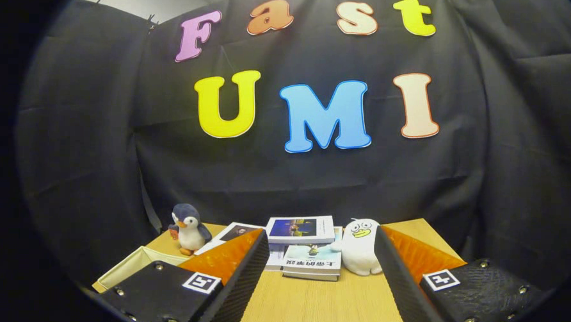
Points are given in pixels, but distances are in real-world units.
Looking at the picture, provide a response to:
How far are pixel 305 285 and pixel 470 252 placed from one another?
0.89 m

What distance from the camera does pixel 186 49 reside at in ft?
2.92

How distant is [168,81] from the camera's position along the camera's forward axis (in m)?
0.93

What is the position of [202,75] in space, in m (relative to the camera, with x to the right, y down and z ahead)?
(-0.424, -0.462, 0.895)

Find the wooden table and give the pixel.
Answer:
[315,314]

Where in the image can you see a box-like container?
(126, 269)

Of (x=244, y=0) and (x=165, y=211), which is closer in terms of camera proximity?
(x=244, y=0)

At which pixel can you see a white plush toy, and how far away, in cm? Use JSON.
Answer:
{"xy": [358, 245], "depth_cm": 50.2}

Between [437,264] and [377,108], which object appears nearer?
[437,264]

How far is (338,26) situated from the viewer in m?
0.74

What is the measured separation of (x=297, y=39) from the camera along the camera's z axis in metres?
0.79

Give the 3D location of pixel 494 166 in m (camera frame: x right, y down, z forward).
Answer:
(0.872, 0.047, 0.559)

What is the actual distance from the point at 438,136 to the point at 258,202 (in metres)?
0.88

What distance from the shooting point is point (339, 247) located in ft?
1.80

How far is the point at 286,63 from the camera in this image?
817 mm

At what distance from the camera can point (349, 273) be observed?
51.5 centimetres

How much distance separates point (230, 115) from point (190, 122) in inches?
8.89

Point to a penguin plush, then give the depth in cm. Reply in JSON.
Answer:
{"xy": [189, 229], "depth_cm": 65.1}

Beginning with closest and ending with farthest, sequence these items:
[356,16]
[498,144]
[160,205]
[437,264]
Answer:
1. [437,264]
2. [498,144]
3. [356,16]
4. [160,205]

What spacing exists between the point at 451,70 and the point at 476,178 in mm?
586

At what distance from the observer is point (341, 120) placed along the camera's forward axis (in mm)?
819
